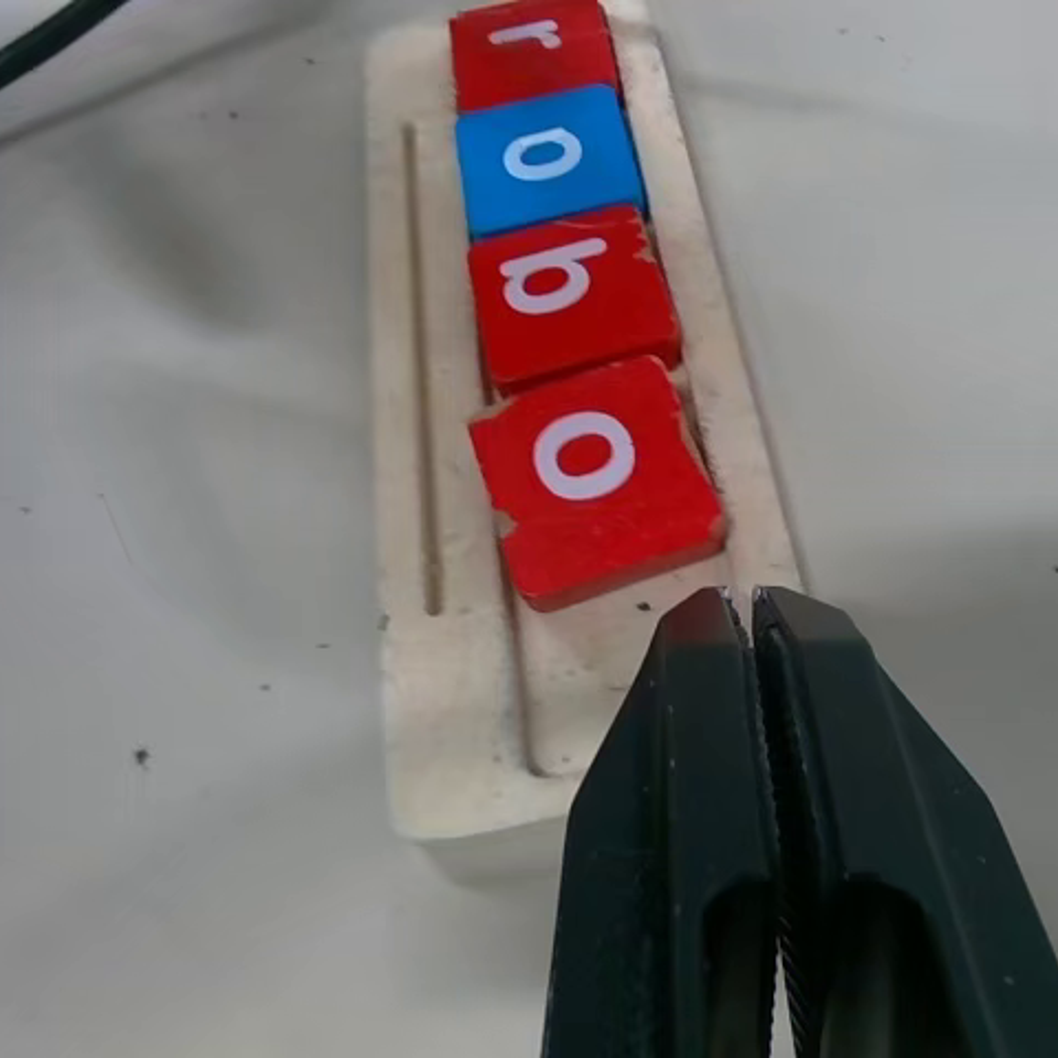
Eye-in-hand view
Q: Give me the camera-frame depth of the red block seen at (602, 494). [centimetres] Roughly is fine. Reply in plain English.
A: From the viewpoint of this photo, the red block seen at (602, 494) is 12 centimetres away.
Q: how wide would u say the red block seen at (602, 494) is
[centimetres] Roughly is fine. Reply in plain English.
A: The width of the red block seen at (602, 494) is 3 centimetres.
